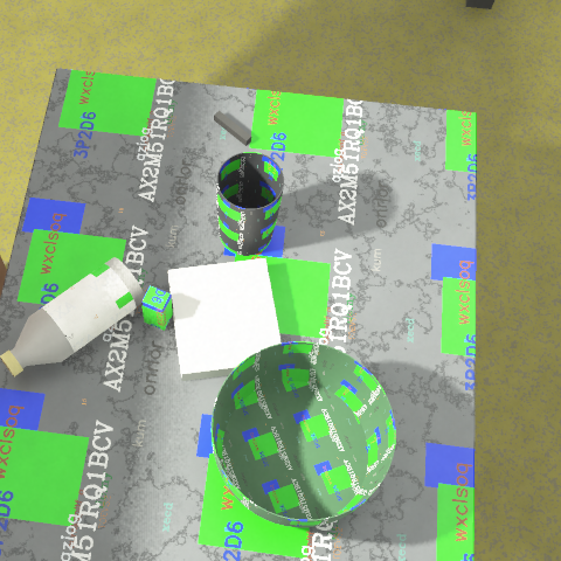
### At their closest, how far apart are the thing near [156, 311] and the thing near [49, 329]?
0.2 inches

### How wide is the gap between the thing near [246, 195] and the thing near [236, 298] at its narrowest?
0.7 inches

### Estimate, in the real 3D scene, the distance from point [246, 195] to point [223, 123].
5.2 inches

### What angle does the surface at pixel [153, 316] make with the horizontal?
90°

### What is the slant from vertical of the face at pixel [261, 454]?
90°

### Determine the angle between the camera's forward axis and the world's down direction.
26°

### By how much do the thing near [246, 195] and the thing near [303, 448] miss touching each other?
6.2 inches

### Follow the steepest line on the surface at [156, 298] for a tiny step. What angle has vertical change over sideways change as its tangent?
0°

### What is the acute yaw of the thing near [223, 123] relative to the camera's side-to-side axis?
42°

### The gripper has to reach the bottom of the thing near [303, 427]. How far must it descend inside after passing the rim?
3.7 inches

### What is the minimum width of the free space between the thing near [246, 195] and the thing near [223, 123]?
3.9 inches

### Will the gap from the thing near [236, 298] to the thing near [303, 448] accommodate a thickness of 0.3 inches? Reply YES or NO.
YES

